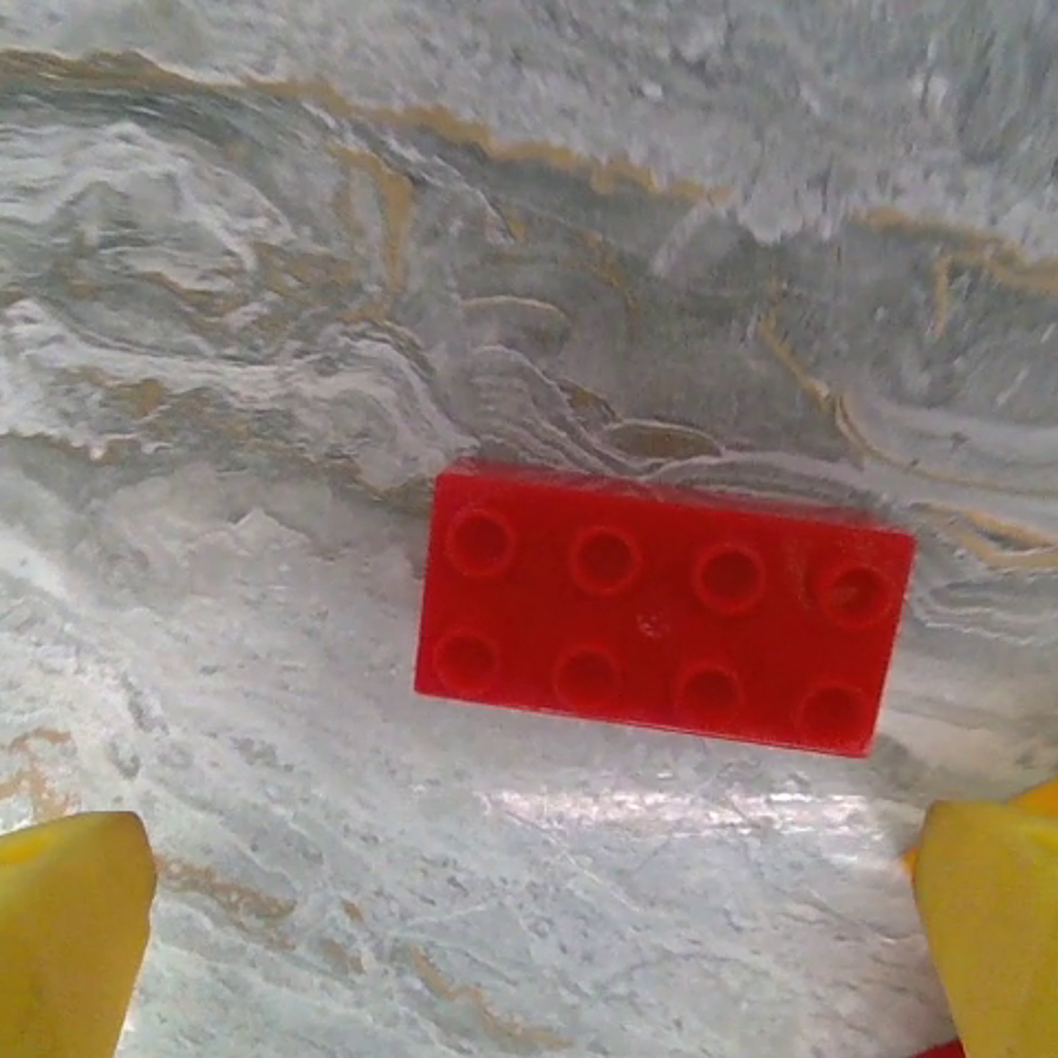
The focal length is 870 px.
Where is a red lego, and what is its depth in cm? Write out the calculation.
Location: (585, 596)
Edges: (426, 575), (893, 640)
Apparent size = √((893 − 426)² + (640 − 575)²) = 472 px
Physical size ≈ 6.2 cm
Distance = focal length × physical size ÷ apparent size = 870 × 6.2 ÷ 472 = 11.4 cm
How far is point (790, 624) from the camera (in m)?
0.114
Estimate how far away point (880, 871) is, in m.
0.141
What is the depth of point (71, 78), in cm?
12.8
